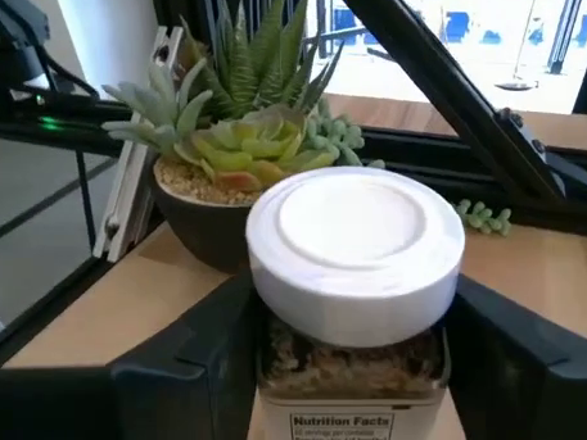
If you spun the picture half a turn, which of the potted plant seen at [239, 126] or the white-lidded jar seen at [356, 239] would sit lower in the frame?
=> The potted plant.
If someone pokes the left side of the white-lidded jar seen at [356, 239] from the camera's perspective, does it slide farther or closer with respect to the potted plant seen at [239, 126]?
=> Farther.
A horizontal scan of the image sees the white-lidded jar seen at [356, 239] before the potted plant seen at [239, 126]. At which edge, left or right, does the scan finish?
=> Left.
If your eyes travel down the frame, which of the potted plant seen at [239, 126] or the white-lidded jar seen at [356, 239] is the final one they meet?
=> The white-lidded jar.
